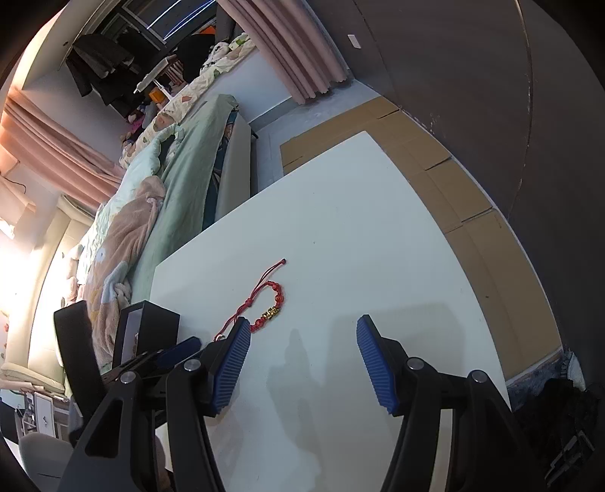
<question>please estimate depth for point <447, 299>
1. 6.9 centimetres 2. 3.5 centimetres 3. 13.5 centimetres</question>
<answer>3.</answer>
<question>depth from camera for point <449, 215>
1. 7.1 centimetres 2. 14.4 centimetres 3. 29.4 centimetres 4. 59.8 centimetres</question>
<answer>4.</answer>
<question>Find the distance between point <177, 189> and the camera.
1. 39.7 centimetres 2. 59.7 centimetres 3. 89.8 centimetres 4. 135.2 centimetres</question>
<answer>2.</answer>
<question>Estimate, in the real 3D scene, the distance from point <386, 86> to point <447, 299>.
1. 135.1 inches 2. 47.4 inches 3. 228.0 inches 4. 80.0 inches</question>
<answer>2.</answer>
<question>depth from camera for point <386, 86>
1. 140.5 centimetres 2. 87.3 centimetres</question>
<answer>2.</answer>
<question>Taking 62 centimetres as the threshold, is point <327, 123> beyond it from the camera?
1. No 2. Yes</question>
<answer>2.</answer>
